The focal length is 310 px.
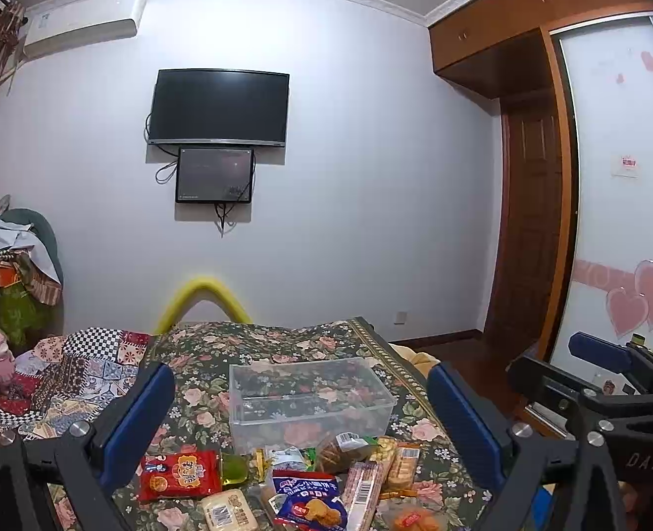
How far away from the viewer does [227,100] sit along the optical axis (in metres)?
1.376

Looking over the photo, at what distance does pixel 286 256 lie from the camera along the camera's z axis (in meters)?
1.719

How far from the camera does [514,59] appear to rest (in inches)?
51.32

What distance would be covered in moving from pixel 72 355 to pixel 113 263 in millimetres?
758

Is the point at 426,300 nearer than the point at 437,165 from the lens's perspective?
No

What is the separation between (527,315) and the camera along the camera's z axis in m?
1.894

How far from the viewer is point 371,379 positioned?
52.4 cm

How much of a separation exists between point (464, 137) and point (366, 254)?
1.210 m

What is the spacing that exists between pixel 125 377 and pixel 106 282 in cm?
84.2

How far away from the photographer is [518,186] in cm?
195.6

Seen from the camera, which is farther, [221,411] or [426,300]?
[426,300]

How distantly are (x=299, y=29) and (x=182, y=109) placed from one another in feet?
2.909

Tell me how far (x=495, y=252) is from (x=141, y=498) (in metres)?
2.600

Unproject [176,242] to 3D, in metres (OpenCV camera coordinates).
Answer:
(-0.801, -0.130, 1.491)

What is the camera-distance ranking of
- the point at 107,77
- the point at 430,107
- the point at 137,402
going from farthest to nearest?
the point at 430,107 → the point at 107,77 → the point at 137,402

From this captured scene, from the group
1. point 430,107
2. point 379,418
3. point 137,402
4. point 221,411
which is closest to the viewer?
point 137,402

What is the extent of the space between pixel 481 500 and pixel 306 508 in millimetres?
253

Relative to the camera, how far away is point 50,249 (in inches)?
44.47

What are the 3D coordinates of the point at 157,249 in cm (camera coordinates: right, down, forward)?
(-90.7, -9.1, 145.8)

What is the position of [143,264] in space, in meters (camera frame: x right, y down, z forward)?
(-0.992, -0.014, 1.442)

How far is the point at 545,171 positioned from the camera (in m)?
1.694

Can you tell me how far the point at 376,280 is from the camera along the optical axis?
6.402 feet
